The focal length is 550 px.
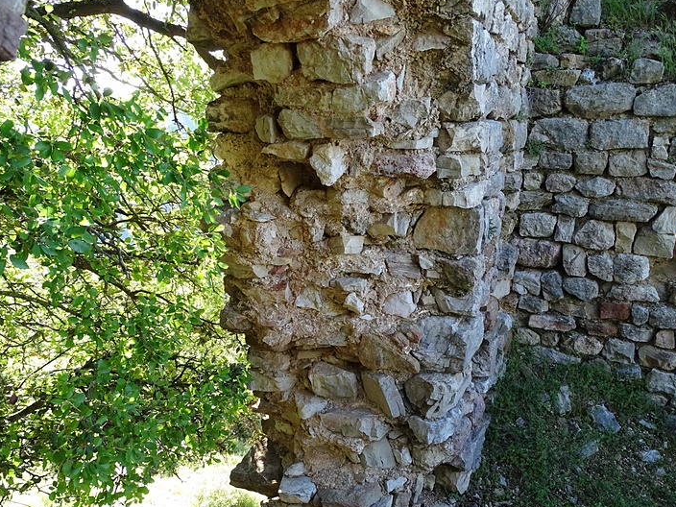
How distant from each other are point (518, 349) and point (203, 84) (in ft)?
10.5

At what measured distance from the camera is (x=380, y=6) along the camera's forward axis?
2265 mm

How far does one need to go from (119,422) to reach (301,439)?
38.4 inches

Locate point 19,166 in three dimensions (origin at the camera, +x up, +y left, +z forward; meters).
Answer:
(0.24, 0.89, 1.56)

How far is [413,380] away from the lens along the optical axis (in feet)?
8.56

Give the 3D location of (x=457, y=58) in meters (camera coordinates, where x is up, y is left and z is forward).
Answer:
(0.84, -0.52, 2.36)

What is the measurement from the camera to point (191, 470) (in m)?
6.08

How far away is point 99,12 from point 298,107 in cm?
194

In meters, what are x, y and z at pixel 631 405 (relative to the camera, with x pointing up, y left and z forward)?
(-1.06, -2.04, 3.73)

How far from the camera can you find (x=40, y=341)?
3.14 m

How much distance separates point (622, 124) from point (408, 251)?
2051 millimetres

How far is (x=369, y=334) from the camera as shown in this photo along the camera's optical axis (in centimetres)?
263

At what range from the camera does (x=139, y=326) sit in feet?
8.04

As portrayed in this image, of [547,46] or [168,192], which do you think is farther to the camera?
[547,46]

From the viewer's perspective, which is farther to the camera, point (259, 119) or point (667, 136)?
point (667, 136)

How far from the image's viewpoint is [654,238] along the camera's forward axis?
3.67 metres

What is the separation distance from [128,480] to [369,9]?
2184 millimetres

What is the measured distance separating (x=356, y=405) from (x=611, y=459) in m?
1.84

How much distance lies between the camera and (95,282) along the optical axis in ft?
11.0

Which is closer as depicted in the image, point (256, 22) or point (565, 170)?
point (256, 22)

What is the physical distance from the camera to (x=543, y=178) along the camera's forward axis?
3.91 metres

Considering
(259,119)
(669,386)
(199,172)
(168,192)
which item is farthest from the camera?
(669,386)

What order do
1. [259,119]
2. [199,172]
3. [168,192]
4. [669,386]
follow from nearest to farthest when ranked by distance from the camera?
[199,172] < [259,119] < [168,192] < [669,386]
